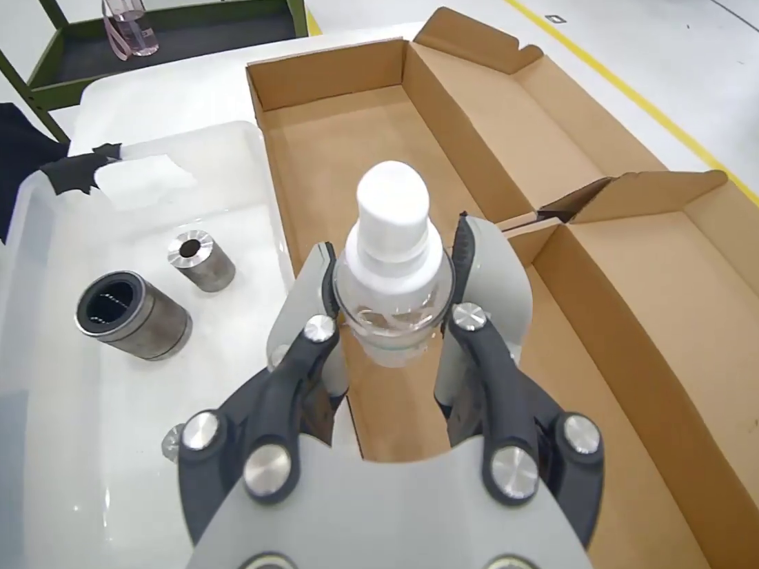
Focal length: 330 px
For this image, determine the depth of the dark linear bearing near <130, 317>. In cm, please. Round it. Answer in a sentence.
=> Measured from the camera, the dark linear bearing near <130, 317> is 22 cm away.
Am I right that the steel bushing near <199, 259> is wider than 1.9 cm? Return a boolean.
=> true
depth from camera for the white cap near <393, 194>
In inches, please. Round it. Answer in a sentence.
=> From where the picture was taken, the white cap near <393, 194> is about 3 in away.
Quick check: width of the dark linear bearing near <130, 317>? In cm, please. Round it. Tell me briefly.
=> The dark linear bearing near <130, 317> measures 5 cm across.
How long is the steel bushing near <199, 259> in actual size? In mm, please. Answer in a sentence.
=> Based on the photo, the length of the steel bushing near <199, 259> is estimated at 61 mm.
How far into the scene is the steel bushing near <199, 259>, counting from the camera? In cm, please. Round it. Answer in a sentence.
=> The distance between the lens and the steel bushing near <199, 259> is 27 cm.
